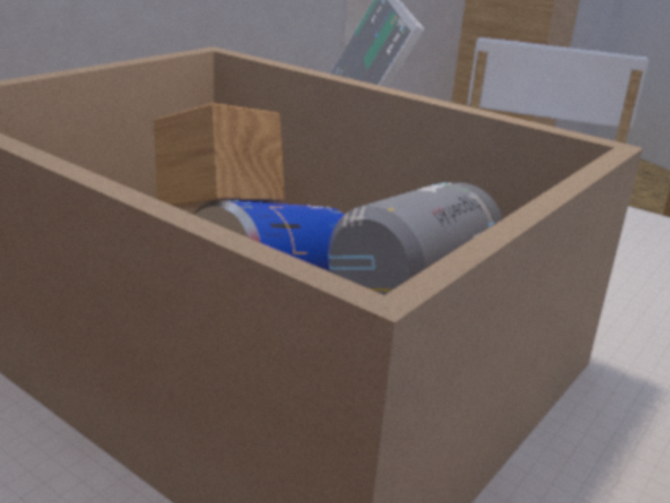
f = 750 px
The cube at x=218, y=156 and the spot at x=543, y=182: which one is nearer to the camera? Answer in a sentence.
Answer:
The nearer to the camera, of the cube at x=218, y=156 and the spot at x=543, y=182, is the cube at x=218, y=156.
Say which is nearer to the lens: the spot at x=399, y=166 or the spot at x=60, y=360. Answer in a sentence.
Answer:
In the comparison between the spot at x=399, y=166 and the spot at x=60, y=360, the closer to the camera is the spot at x=60, y=360.
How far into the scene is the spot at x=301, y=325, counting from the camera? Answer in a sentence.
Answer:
By my estimate, the spot at x=301, y=325 is 0.306 m from the camera.
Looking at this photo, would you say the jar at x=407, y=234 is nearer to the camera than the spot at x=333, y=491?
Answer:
No
